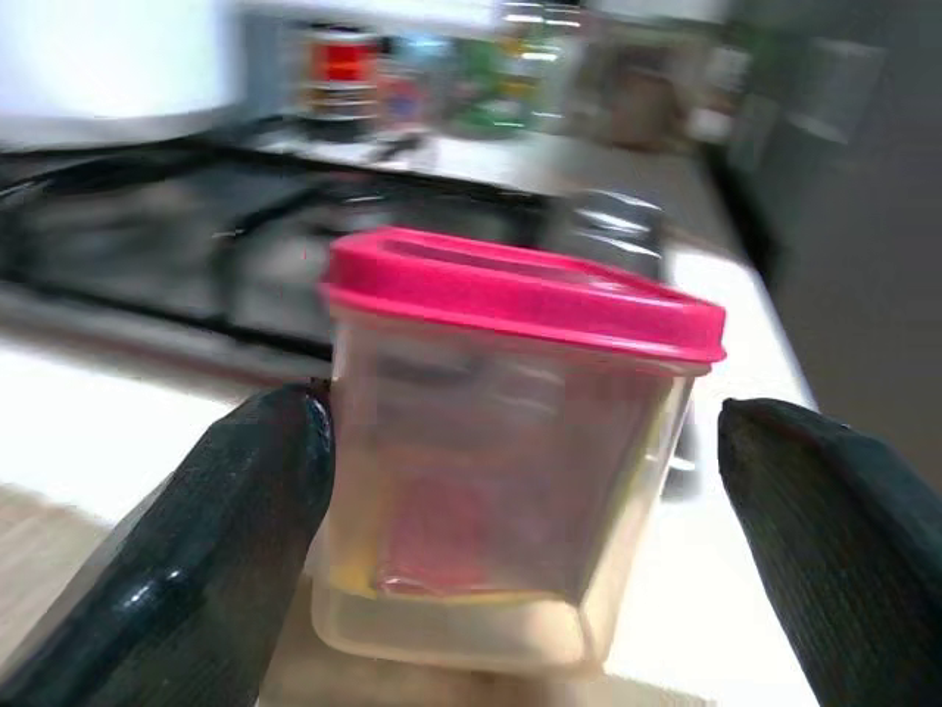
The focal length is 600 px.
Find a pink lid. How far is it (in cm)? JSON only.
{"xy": [520, 292], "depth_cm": 8.5}
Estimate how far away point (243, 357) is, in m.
0.201
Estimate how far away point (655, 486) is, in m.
0.105
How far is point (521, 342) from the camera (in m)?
0.088
